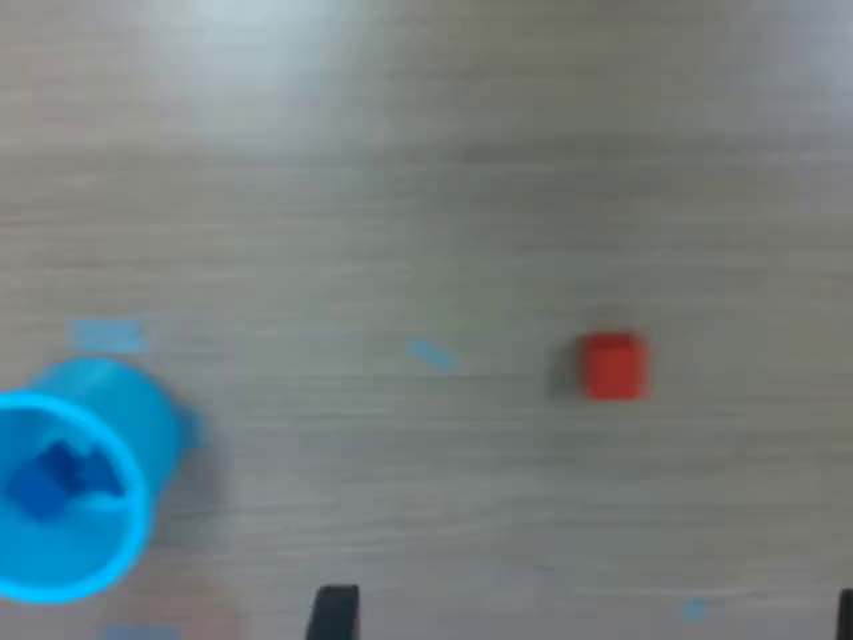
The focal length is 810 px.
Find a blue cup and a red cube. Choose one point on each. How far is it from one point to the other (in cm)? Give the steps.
Blue cup: at (60, 530), depth ~ 41.0 cm
Red cube: at (615, 359), depth ~ 38.1 cm
Difference across the image ~ 28.4 cm
Depth difference = 41.0 - 38.1 = 2.9 cm
Total distance = sqrt(difference across the image**2 + depth difference**2) = sqrt(28.4**2 + 2.9**2) = 28.5 cm
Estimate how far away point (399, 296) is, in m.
0.399
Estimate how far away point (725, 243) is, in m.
0.389
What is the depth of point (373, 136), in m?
0.375
